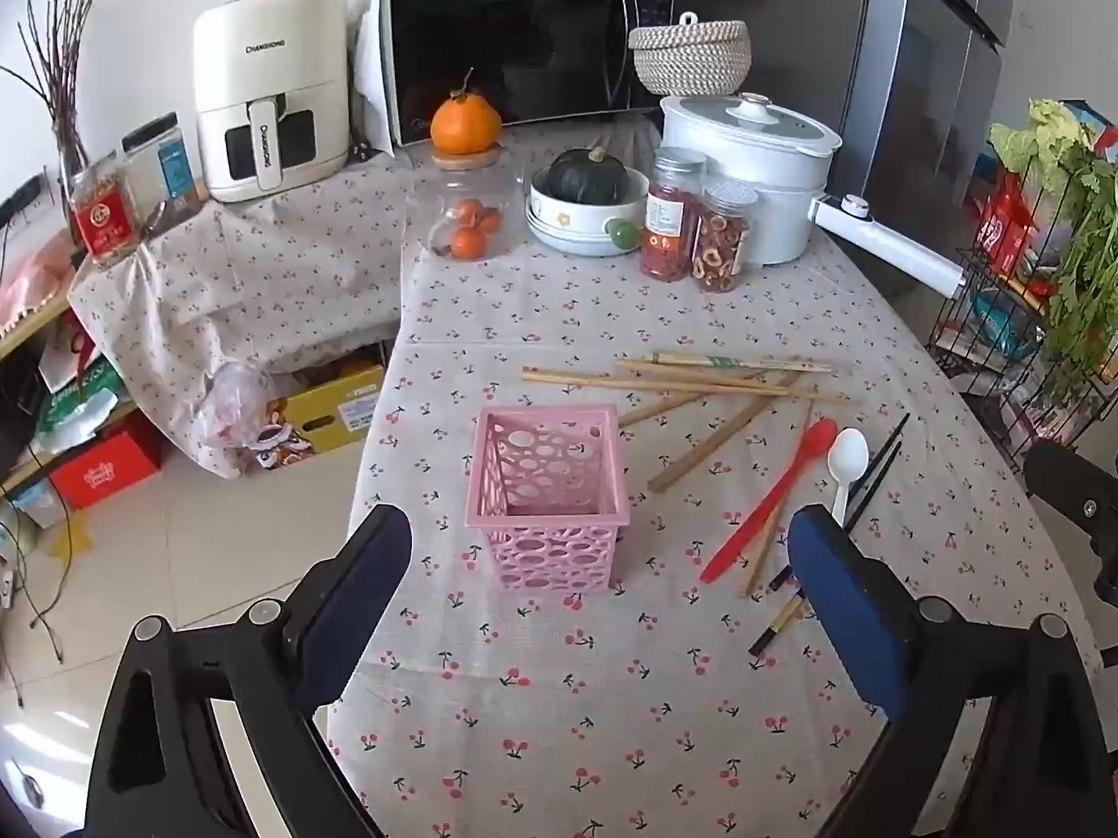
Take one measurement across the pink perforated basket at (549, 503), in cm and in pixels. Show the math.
Real span ≈ 7.8 cm
Edges: (467, 498), (627, 498)
Apparent span = 627 − 467 = 160 px
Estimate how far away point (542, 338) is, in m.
0.47
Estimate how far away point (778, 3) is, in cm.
61.9
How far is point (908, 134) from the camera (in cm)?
66.7
